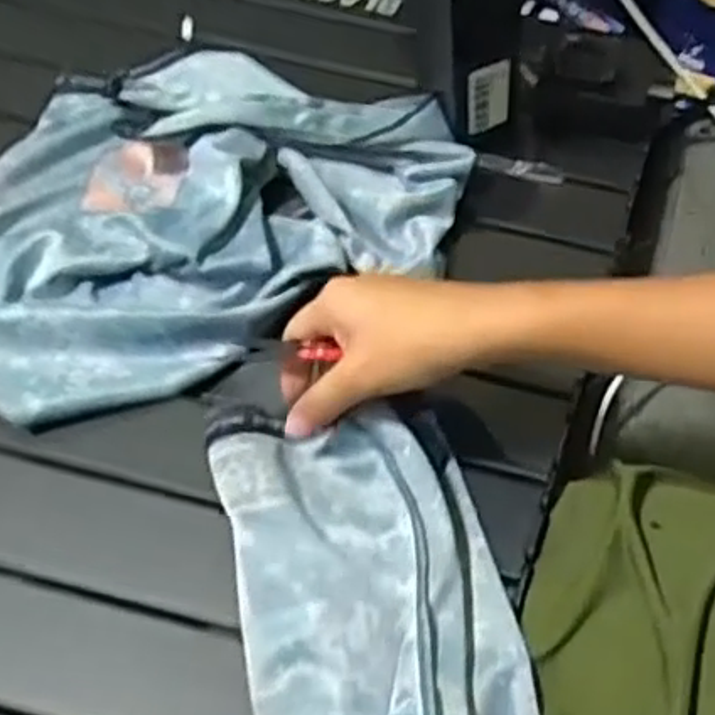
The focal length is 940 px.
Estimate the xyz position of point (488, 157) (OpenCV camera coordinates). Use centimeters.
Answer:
(9.0, -13.6, 63.6)

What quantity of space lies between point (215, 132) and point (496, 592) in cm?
33.8

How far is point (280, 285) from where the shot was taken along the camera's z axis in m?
0.56

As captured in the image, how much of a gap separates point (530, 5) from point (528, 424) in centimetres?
38.9

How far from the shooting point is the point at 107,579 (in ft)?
1.62

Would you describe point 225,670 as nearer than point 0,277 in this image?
Yes

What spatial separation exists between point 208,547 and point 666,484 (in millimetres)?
243

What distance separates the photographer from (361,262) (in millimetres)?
587

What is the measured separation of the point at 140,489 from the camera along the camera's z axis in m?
0.52

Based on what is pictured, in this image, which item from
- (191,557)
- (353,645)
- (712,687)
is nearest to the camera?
(712,687)

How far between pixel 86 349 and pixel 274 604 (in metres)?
0.19

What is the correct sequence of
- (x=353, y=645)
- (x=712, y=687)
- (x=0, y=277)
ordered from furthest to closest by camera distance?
(x=0, y=277)
(x=353, y=645)
(x=712, y=687)

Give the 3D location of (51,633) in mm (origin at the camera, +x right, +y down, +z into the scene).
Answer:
(-137, 128, 482)

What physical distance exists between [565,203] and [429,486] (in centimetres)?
25.3

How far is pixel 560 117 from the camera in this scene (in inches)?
25.05

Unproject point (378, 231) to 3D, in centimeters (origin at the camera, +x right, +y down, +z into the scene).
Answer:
(1.6, -7.8, 59.3)

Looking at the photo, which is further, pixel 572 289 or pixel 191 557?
pixel 191 557

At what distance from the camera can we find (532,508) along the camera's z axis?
490 mm

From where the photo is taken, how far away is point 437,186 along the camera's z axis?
0.60 m

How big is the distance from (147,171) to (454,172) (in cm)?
20.2

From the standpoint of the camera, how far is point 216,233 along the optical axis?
0.58 metres

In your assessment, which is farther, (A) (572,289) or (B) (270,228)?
(B) (270,228)

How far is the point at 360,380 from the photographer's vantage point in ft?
1.51
